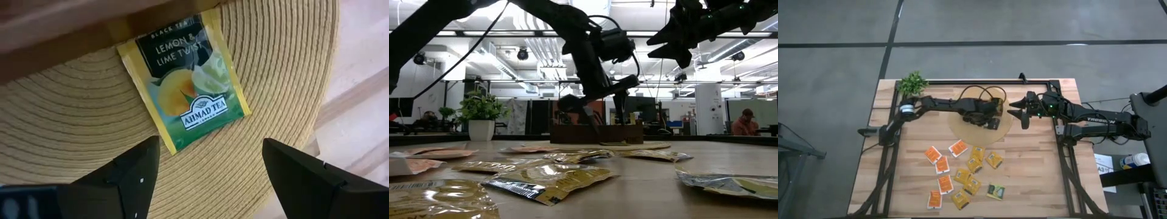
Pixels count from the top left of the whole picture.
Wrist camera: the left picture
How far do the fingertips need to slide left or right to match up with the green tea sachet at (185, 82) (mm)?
Left: 18 mm

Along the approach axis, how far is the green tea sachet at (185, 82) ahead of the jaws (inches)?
Around 1.2 in

